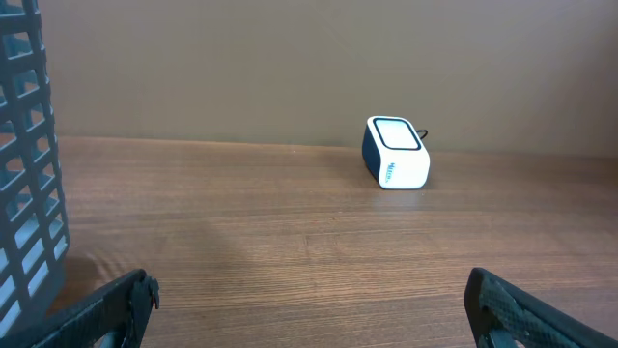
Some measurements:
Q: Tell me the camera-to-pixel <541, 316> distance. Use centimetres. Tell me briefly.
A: The depth is 6.4 centimetres.
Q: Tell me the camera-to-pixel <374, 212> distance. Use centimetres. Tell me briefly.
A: The depth is 46.0 centimetres.
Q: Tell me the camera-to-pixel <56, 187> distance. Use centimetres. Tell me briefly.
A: The depth is 24.6 centimetres.
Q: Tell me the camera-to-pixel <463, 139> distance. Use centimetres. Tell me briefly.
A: The depth is 71.9 centimetres.
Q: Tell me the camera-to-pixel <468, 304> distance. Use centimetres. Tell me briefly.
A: The depth is 9.3 centimetres.
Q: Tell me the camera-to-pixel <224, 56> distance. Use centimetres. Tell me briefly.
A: The depth is 55.2 centimetres.
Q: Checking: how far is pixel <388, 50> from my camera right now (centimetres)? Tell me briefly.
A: About 59.5 centimetres from the camera.
